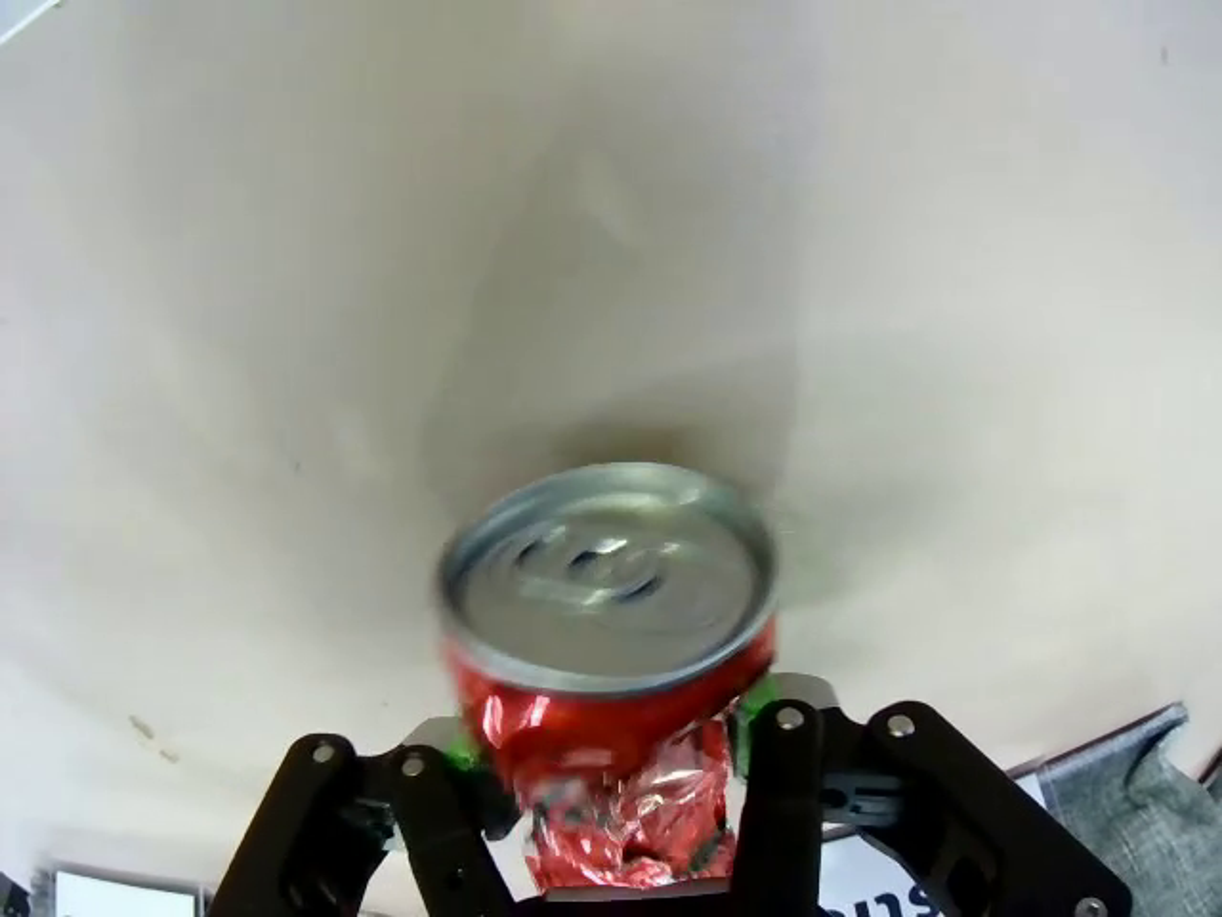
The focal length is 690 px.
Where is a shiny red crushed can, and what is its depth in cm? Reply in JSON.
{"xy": [608, 593], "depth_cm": 10.4}
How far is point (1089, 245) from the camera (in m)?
0.11
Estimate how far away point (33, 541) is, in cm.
12.9
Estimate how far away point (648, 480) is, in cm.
12.1
